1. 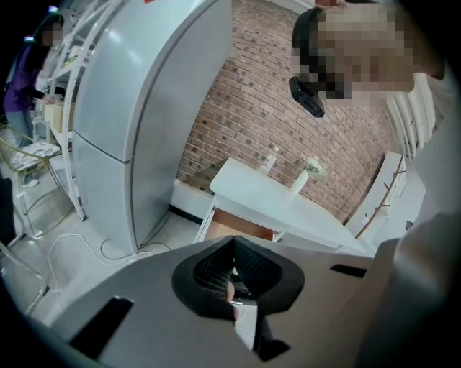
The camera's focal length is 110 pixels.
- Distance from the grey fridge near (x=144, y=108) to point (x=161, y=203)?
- 69 centimetres
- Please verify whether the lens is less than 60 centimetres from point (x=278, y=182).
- no
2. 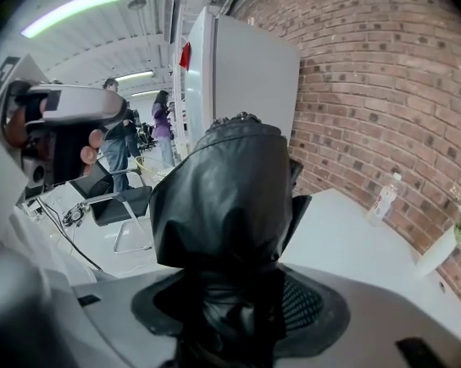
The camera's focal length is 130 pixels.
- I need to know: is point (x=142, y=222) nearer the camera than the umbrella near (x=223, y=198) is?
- no
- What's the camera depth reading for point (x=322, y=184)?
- 63 centimetres
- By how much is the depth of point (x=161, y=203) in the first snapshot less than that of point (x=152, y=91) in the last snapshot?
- 308 centimetres
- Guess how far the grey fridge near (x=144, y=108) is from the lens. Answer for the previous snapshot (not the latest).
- 25 centimetres
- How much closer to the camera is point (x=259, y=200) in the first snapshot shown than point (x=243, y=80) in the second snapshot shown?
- 10 centimetres
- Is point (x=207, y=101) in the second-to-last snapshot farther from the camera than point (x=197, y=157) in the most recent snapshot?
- yes
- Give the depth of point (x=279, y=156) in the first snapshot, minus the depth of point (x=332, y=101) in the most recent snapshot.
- 32 centimetres
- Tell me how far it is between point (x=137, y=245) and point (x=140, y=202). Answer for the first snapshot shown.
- 35 centimetres
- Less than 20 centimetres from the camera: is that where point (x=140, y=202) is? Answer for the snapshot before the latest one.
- no
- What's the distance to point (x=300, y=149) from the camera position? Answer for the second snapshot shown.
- 73 centimetres
